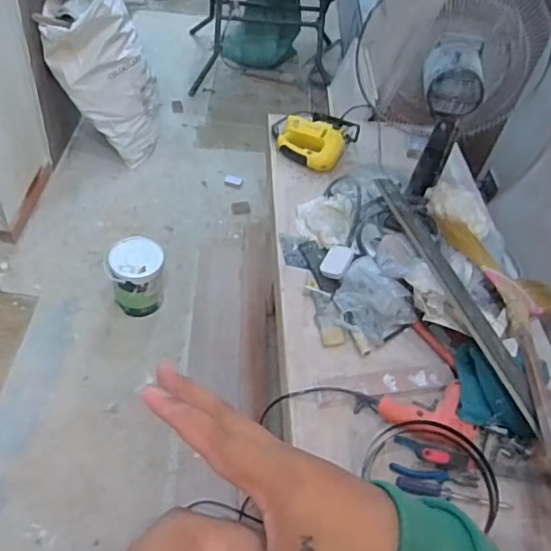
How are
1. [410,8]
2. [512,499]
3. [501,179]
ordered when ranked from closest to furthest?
1. [512,499]
2. [410,8]
3. [501,179]

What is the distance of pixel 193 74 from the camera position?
8.412 feet

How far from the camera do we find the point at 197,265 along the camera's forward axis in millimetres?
1880

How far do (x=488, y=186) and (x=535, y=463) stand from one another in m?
1.113

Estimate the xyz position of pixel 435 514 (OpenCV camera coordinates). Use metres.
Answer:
(0.095, 0.142, 0.338)

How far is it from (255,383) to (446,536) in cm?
133.3

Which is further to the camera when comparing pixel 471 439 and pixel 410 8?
pixel 410 8

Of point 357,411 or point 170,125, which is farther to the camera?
point 170,125

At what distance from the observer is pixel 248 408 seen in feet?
5.105

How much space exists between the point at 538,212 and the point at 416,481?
0.923 metres

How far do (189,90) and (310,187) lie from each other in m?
1.342

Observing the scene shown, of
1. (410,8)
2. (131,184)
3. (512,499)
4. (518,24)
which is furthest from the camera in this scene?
(131,184)

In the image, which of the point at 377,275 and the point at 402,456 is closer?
the point at 402,456

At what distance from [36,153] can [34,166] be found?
1.98 inches

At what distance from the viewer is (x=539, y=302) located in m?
1.285

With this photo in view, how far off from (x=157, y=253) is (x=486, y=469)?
41.71 inches

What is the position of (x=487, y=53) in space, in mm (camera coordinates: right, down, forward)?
(457, -482, 1188)

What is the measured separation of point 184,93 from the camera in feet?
8.189

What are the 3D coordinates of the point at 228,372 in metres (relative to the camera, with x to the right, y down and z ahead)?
(-0.140, 0.277, 1.569)

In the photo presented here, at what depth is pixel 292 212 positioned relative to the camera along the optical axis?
138.9cm

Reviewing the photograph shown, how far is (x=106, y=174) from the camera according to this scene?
207.9 centimetres

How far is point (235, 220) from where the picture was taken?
202.7 centimetres

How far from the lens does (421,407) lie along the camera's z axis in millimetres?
1059
